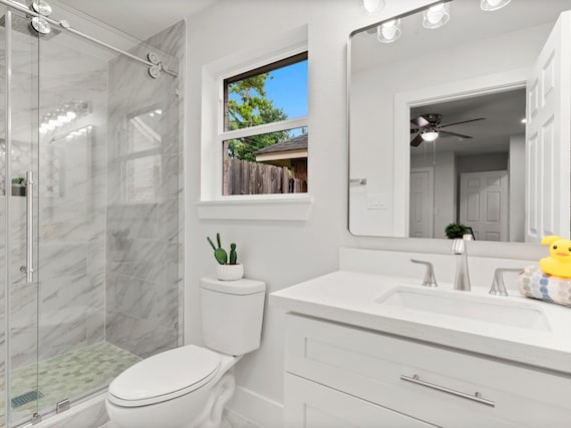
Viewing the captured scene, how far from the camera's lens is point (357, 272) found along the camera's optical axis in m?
1.42

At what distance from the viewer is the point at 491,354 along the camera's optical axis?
69 centimetres

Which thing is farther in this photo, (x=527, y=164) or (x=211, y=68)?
(x=211, y=68)

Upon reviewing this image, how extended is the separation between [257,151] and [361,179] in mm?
817

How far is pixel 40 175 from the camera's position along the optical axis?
172 cm

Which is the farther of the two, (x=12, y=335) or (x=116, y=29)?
(x=116, y=29)

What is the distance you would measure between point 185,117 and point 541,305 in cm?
212

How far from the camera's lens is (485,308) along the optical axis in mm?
1021

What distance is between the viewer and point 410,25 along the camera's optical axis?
135 centimetres

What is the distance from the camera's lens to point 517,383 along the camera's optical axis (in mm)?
678

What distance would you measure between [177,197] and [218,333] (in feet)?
3.21

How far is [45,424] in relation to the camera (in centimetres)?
152

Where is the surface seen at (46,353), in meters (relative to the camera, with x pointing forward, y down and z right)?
(1.74, 0.74, -1.26)

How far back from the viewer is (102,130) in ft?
7.02

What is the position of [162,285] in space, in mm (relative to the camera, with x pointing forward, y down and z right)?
(2197, 477, -825)

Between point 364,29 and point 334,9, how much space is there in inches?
8.4

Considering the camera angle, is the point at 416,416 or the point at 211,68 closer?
the point at 416,416

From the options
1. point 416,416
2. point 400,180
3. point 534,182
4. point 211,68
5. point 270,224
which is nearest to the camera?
point 416,416

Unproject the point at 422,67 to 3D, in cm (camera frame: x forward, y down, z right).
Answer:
(132, -59, 56)

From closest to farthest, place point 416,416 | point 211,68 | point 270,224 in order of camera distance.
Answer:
point 416,416
point 270,224
point 211,68

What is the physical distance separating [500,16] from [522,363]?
1.17 meters

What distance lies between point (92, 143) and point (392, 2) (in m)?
1.89

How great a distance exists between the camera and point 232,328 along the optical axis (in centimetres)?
166
